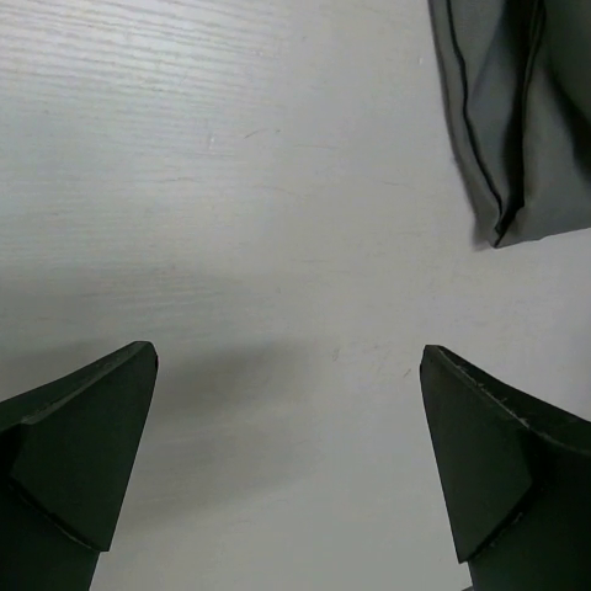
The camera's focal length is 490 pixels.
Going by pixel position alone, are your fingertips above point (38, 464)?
yes
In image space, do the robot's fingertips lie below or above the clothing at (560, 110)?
below
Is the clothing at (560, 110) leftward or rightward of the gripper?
right
